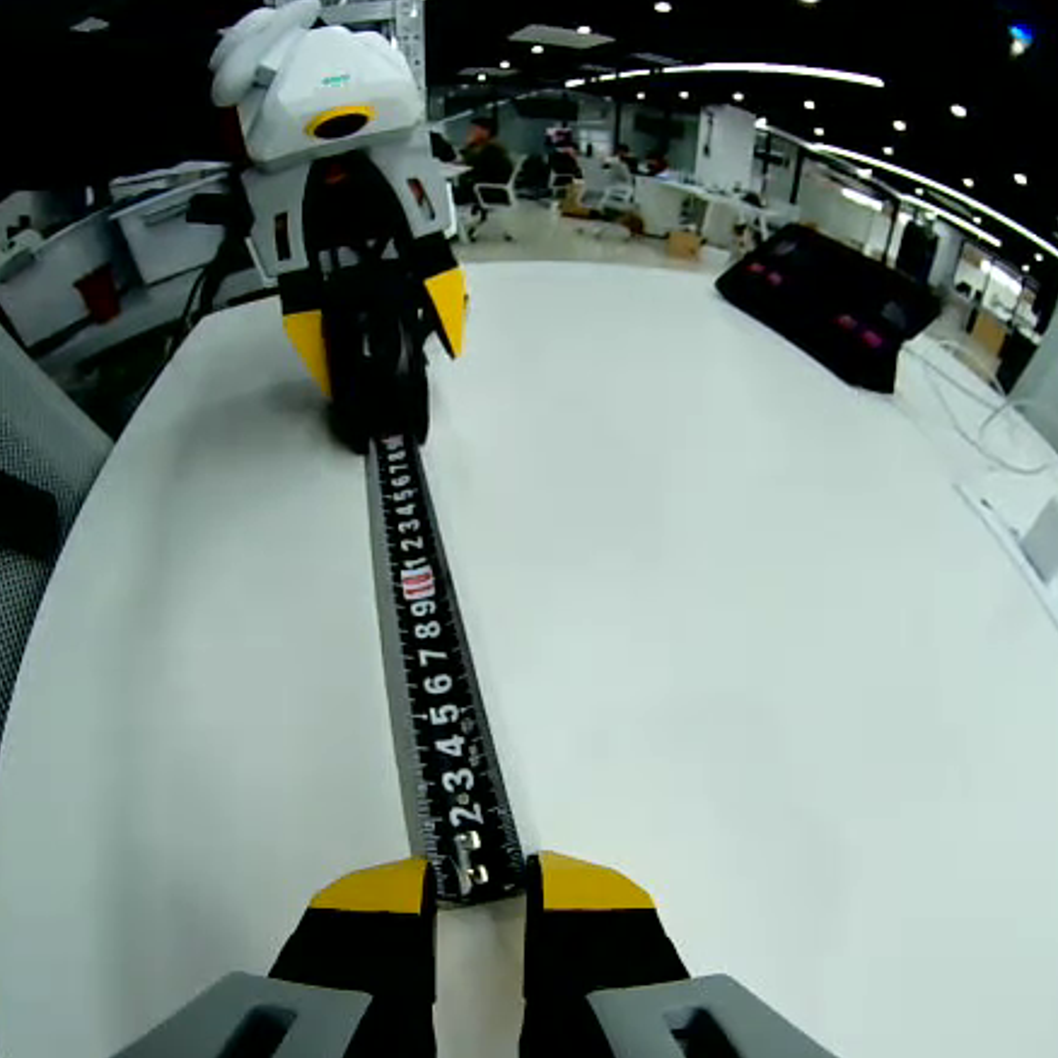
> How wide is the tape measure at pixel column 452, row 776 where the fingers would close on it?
2.7 cm
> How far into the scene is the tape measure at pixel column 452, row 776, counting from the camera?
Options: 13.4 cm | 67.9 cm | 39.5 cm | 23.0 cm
13.4 cm
